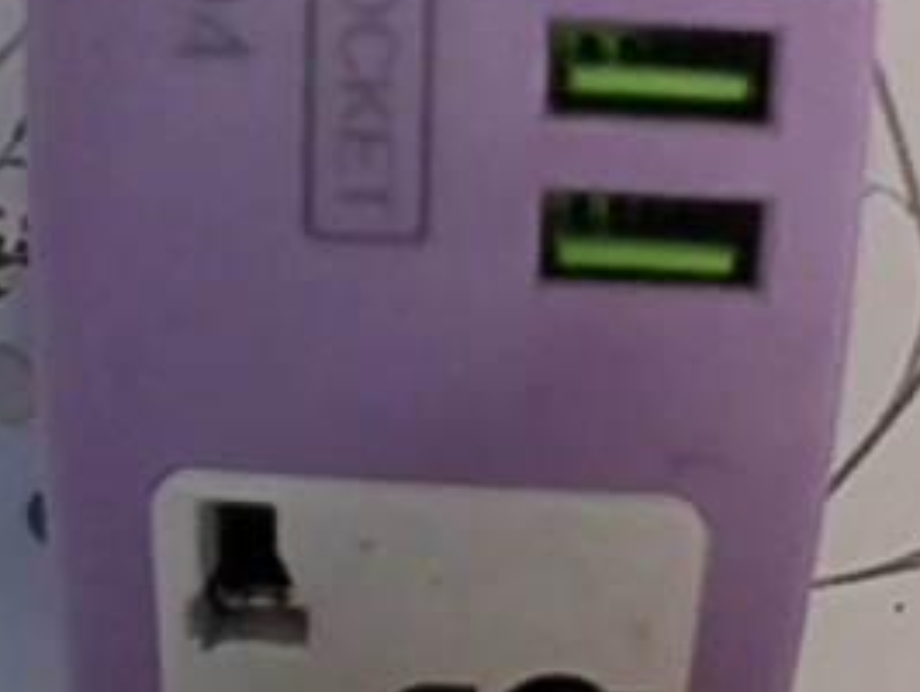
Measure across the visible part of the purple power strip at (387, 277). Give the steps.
True span ≈ 4.7 cm
Edges: (44, 272), (849, 284)
Apparent span = sqrt((849 - 44)^2 + (284 - 272)^2) = 805 px
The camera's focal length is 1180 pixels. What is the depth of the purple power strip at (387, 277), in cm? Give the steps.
Distance from the camera = focal length * true span / apparent span = 1180 * 4.7 / 805 = 6.9 cm
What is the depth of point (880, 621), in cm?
11.9
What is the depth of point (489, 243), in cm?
6.5
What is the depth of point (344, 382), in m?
0.068
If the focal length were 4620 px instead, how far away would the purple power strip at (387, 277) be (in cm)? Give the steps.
Distance from the camera = focal length * true span / apparent span = 4620 * 4.7 / 805 = 27.0 cm
